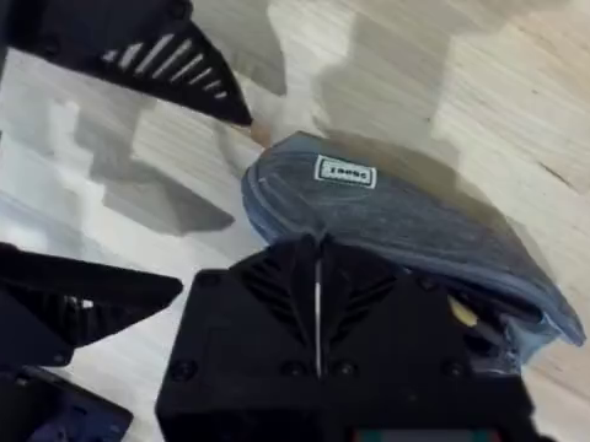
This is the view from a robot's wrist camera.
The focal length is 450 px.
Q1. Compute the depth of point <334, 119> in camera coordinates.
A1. The camera is 299 millimetres from point <334, 119>.

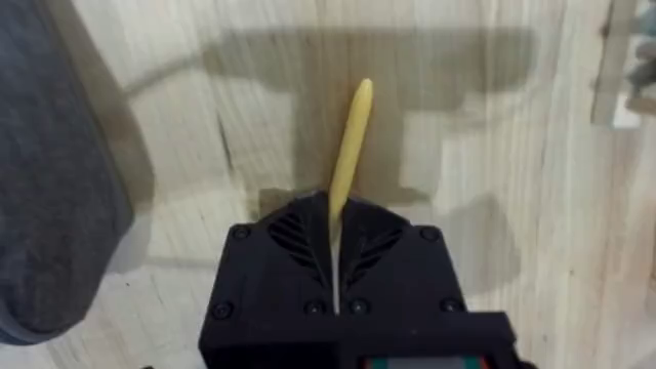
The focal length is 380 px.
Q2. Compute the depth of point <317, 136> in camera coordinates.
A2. The camera is 194 millimetres from point <317, 136>.

